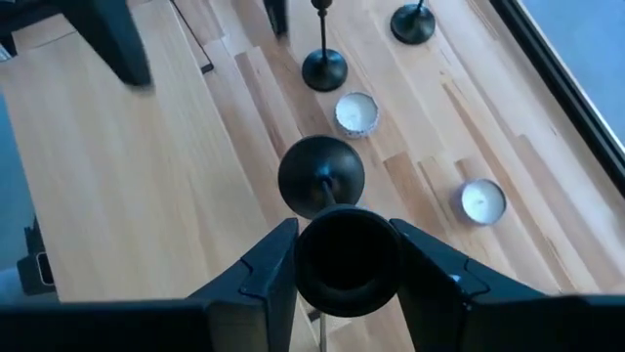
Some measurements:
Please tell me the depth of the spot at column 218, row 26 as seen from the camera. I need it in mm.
The spot at column 218, row 26 sits about 512 millimeters away.
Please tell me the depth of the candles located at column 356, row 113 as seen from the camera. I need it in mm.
The candles located at column 356, row 113 sits about 442 millimeters away.
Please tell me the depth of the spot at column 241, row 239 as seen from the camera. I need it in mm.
The spot at column 241, row 239 sits about 292 millimeters away.
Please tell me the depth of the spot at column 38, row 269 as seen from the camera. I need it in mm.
The spot at column 38, row 269 sits about 383 millimeters away.
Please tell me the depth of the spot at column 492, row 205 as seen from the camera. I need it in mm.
The spot at column 492, row 205 sits about 409 millimeters away.
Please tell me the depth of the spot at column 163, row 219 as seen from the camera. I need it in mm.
The spot at column 163, row 219 sits about 297 millimeters away.
